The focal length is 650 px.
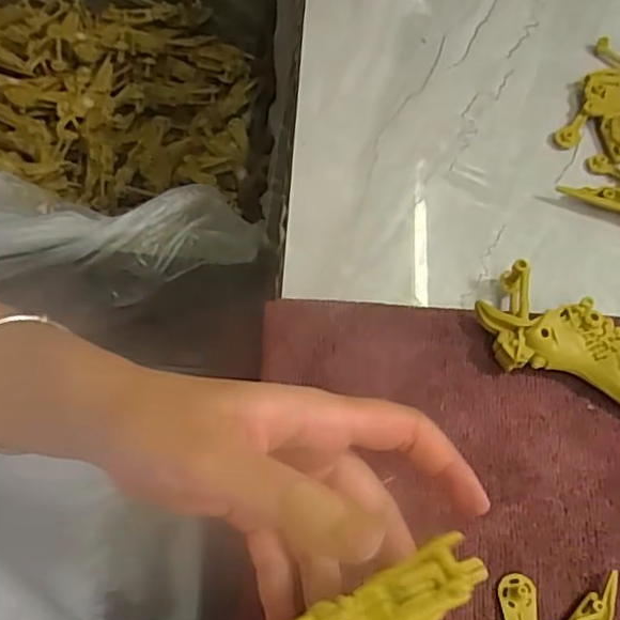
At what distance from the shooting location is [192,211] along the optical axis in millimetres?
496

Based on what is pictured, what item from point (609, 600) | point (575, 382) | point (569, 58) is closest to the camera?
point (609, 600)

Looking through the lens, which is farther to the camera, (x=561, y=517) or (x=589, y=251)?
(x=589, y=251)

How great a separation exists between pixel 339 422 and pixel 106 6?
731 mm

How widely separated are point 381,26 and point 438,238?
164 mm

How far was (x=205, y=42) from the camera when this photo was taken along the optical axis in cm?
78.7

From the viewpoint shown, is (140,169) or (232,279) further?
(140,169)

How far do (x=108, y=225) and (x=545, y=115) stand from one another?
0.988 feet

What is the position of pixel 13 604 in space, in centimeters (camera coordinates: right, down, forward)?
(-12.1, 12.0, 26.0)

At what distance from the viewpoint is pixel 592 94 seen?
40.1 centimetres

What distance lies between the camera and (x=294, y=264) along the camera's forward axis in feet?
1.169

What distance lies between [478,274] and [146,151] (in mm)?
453

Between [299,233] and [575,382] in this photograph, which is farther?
[299,233]

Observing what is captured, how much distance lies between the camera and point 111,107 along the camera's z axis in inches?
29.52

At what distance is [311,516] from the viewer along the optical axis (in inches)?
7.10

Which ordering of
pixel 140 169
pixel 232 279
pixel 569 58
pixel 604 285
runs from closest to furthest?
1. pixel 604 285
2. pixel 569 58
3. pixel 232 279
4. pixel 140 169

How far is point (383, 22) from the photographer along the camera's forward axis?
0.444 metres

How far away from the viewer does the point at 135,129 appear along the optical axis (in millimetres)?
758

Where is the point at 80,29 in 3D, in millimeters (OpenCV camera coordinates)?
(-249, -303, 767)

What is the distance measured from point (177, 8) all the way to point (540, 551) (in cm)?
71.4

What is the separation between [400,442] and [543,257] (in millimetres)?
179

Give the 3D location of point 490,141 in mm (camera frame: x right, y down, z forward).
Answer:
(108, -99, 398)

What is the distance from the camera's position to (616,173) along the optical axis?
0.379 m
